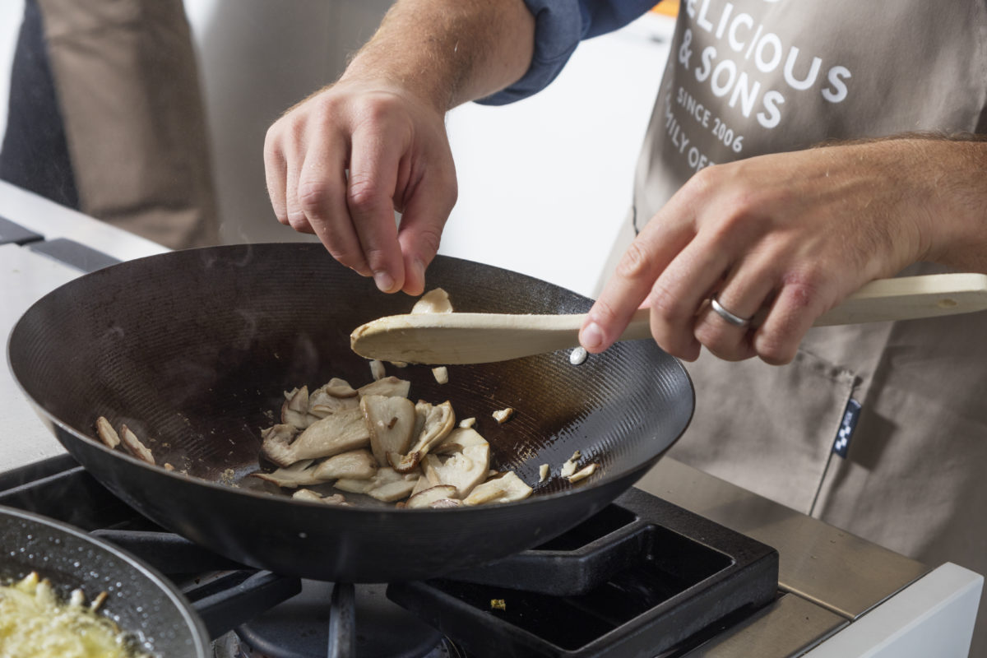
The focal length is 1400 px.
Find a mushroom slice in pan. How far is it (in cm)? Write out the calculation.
Location: (317, 438)
Endpoints: (262, 451), (366, 427)
Size in the image = √((366 - 262)² + (451 - 427)²) = 107 px
Real size ≈ 5.6 cm
Depth = focal length · real size / size in the image = 1400 · 5.6 / 107 = 73.3 cm
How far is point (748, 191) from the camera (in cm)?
65.0
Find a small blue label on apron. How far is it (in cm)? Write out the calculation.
Location: (847, 427)
Endpoints: (839, 455), (854, 400)
Size in the image = √((854 - 839)² + (455 - 400)²) = 57 px
Real size ≈ 3.8 cm
Depth = focal length · real size / size in the image = 1400 · 3.8 / 57 = 93.3 cm
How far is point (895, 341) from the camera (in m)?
0.89
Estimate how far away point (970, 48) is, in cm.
82.3
